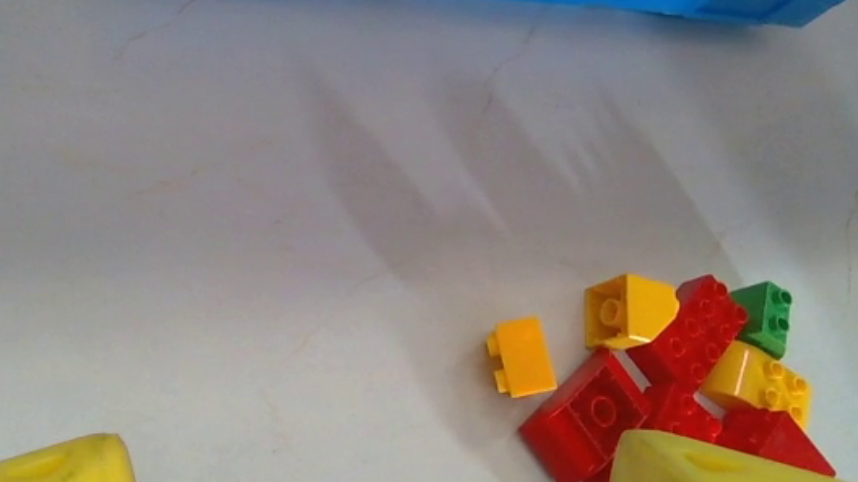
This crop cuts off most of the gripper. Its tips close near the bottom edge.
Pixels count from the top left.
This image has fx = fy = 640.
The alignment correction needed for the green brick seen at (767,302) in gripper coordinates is 8.2 inches right and 4.2 inches down.
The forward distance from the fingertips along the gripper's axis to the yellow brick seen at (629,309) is 7.1 inches.
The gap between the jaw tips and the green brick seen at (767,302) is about 12.5 inches.
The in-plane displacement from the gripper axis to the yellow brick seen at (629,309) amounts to 4.8 inches right and 3.5 inches down.
